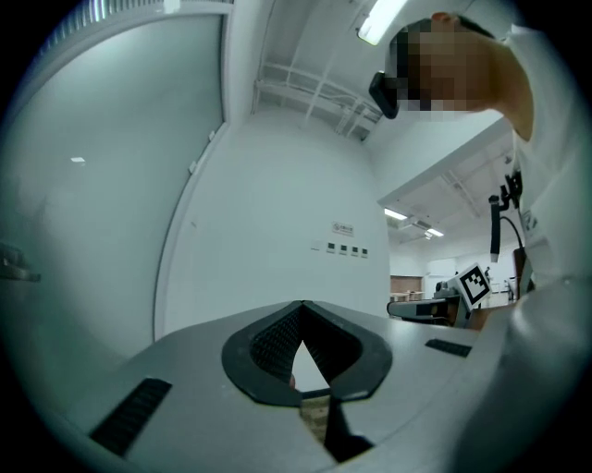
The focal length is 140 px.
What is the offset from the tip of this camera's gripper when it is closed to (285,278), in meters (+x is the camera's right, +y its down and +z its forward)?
(-0.113, 0.304, 1.003)

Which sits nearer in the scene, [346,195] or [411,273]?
[346,195]

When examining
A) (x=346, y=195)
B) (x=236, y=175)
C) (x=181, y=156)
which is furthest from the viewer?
(x=346, y=195)

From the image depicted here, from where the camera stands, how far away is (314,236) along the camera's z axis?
4.247ft

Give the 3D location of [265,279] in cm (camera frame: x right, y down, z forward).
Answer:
(-26.2, 35.3, 106.1)

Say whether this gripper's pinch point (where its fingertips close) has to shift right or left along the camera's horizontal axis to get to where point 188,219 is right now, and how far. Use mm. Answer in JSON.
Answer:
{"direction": "left", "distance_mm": 760}

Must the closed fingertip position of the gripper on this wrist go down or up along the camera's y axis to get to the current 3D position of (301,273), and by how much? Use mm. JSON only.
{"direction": "down", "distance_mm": 279}

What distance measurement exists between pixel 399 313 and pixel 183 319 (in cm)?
127.2

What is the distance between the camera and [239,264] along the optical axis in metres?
1.027

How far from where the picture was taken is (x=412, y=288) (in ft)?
17.128

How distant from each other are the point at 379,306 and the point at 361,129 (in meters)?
2.763

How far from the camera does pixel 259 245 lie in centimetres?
111.8

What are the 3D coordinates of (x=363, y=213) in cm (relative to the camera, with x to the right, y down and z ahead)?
(79.1, -25.6, 157.8)

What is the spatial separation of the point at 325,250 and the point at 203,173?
1.219 metres

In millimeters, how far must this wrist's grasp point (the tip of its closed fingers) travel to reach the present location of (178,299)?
1148

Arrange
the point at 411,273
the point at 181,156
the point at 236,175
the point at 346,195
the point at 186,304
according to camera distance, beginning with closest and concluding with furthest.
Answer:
the point at 181,156 < the point at 186,304 < the point at 236,175 < the point at 346,195 < the point at 411,273

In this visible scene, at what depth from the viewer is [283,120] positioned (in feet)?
5.328

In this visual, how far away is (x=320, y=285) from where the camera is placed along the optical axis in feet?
3.901

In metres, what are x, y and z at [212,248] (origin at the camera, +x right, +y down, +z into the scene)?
(-0.669, 0.108, 0.986)

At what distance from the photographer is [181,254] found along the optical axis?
2.543 feet

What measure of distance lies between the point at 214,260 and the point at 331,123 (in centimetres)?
261.6

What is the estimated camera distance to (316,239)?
1.294 metres

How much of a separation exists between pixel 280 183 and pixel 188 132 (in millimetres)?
889

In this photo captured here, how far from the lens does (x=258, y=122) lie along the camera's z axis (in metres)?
1.483

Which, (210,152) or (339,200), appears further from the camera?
(339,200)

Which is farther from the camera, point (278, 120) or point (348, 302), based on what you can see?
point (278, 120)

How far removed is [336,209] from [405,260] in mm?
5968
